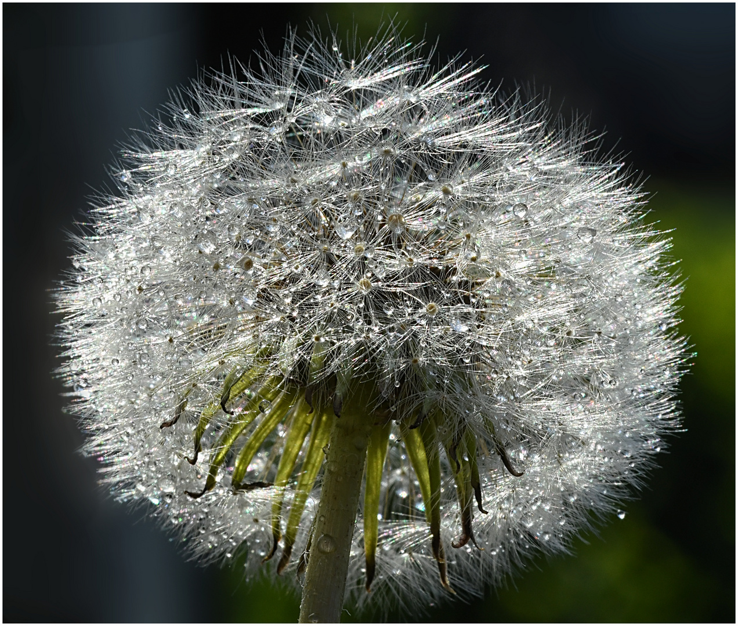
Question: What's the depth of the white seed head sphere at [380, 302] in this frame? Tell me briefly.
Answer: Around 7.3 centimeters.

Question: Please report the distance between the lens and the curled sepal at [434, 498]. Tell me briefly.
Answer: 7.6 centimeters.

Question: Between the curled sepal at [434, 498] and the green stem at [337, 512], how far is it? Tell me briefly.
Answer: About 0.7 centimeters apart.

Question: Is the green stem at [337, 512] nearer than 3.4 centimeters to the camera or not?
Answer: No.

